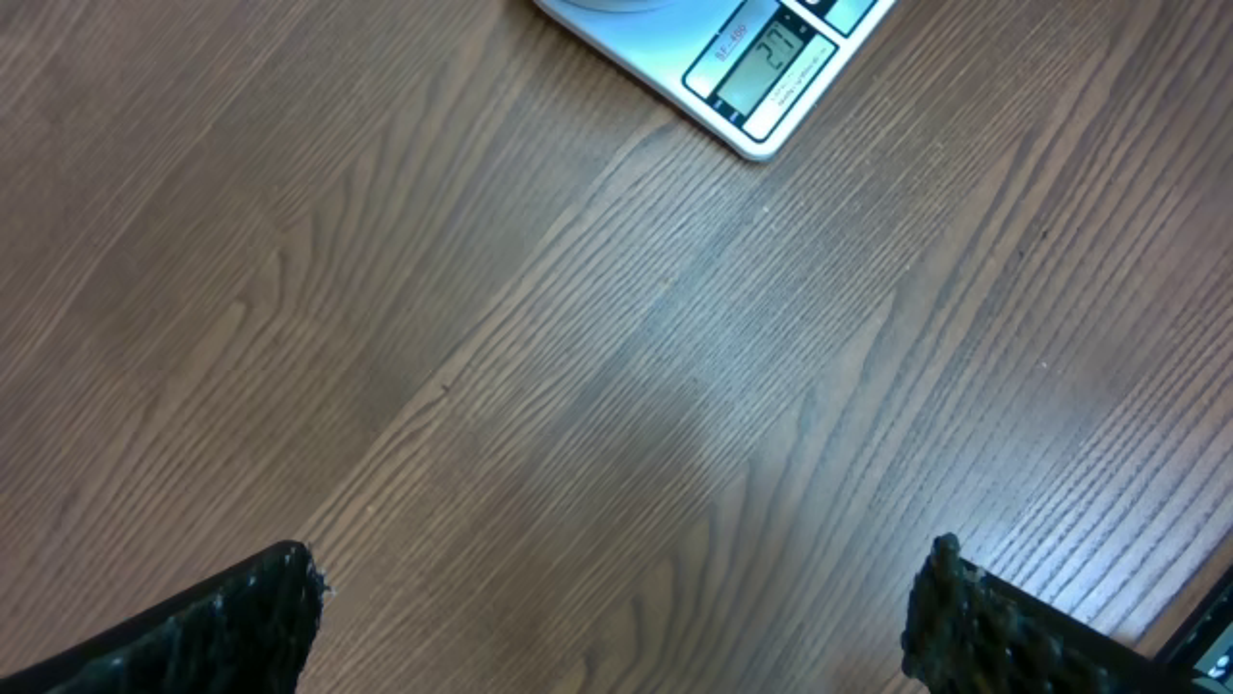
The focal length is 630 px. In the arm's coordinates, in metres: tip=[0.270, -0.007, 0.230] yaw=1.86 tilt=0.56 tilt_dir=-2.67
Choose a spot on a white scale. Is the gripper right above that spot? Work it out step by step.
White scale: at (742, 58)
Where the gripper would land: (670, 452)
Offset right in the image ≈ 0.038 m
Offset up in the image ≈ 0.208 m
Image right, in the arm's axes = (cos(yaw), sin(yaw)) = (cos(1.86), sin(1.86)) = (-0.285, 0.958)
Image up, in the arm's axes = (-sin(yaw), cos(yaw)) = (-0.958, -0.285)
Move = offset right × image right + offset up × image up = 0.038 × (-0.285, 0.958) + 0.208 × (-0.958, -0.285) = (-0.210, -0.023) m
New position = tip + move = (0.270, -0.007) + (-0.210, -0.023) = (0.060, -0.030) m
Distance to move = √((-0.210)² + (-0.023)²) = 0.211 m
Lined up (within 0.02 m)? 0.211 ≥ 0.02, so no
